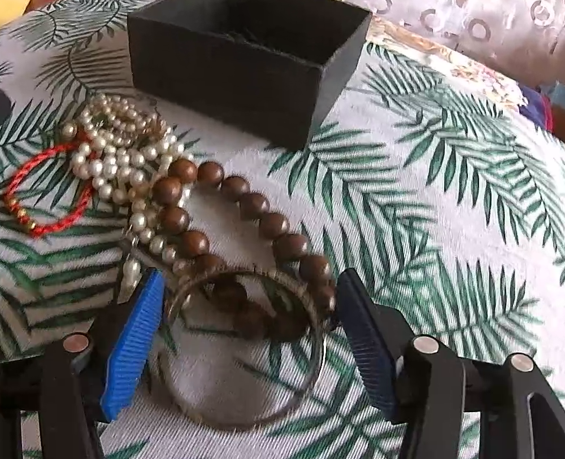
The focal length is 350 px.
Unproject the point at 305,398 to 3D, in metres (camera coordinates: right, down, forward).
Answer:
(0.010, 0.064, 0.120)

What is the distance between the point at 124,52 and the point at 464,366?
0.986ft

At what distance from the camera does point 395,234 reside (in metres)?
0.172

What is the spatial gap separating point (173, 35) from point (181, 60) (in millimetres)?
16

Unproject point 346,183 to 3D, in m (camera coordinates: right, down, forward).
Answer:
(0.035, -0.025, 0.187)

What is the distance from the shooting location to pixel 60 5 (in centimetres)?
29.7

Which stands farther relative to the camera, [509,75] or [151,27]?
[509,75]

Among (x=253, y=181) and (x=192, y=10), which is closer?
(x=253, y=181)

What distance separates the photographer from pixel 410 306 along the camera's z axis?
0.149 meters

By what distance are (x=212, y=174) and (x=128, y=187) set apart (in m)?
0.042

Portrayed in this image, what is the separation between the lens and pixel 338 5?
22.3 cm

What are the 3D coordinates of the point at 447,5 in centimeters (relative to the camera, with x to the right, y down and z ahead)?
(96.8, -120.3, 149.2)

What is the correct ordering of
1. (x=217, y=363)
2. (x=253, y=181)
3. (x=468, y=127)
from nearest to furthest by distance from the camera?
(x=217, y=363) < (x=253, y=181) < (x=468, y=127)

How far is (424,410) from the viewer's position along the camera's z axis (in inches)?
2.38

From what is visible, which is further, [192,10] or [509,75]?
[509,75]

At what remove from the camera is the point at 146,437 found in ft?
0.331

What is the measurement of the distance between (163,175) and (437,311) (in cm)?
14.8

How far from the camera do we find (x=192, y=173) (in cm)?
15.7

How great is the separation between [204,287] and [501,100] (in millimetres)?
1220

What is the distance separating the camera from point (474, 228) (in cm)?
18.4

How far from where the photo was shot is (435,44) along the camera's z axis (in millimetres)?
1115

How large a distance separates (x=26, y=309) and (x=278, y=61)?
163 mm

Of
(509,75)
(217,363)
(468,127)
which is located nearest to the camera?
(217,363)
